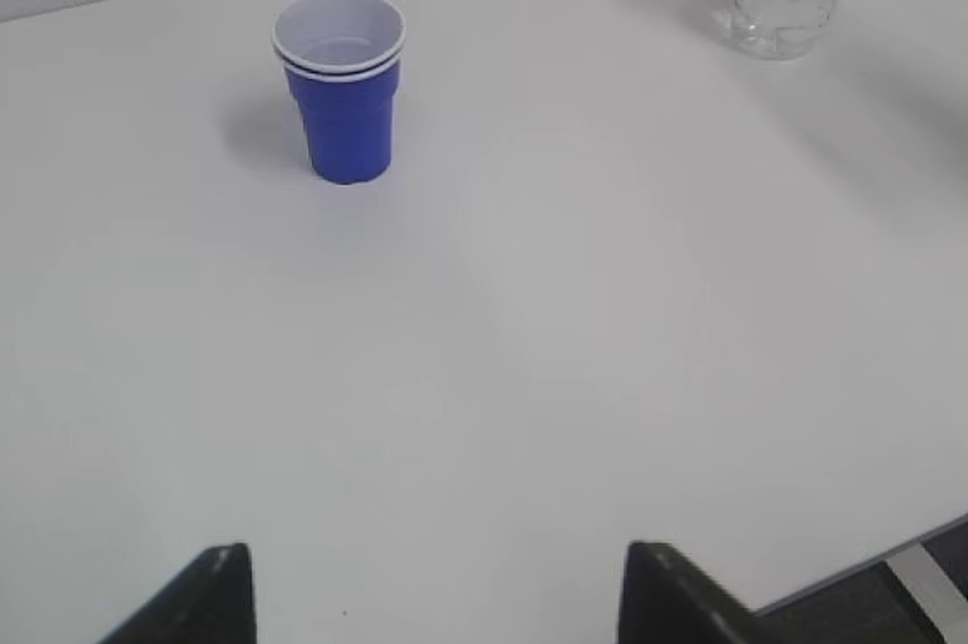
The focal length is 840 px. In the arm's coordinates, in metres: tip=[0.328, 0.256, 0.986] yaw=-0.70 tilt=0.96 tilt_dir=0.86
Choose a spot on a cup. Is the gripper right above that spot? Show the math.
Cup: at (340, 89)
Spot straight below the gripper: below the image
Gap right in the image: about -0.045 m
Gap up in the image: about 0.333 m
Image right, in the arm's axes = (cos(yaw), sin(yaw)) = (cos(-0.70), sin(-0.70)) = (0.765, -0.644)
Image up, in the arm's axes = (-sin(yaw), cos(yaw)) = (0.644, 0.765)
Move = gap right * image right + gap up * image up = -0.045 * (0.765, -0.644) + 0.333 * (0.644, 0.765) = (0.180, 0.284) m
Goal = tip + move = (0.328, 0.256) + (0.180, 0.284) = (0.508, 0.540) m
Length of the move = sqrt(0.180^2 + 0.284^2) = 0.336 m
Lined up (within 0.02 m)? 0.336 >= 0.02, so no
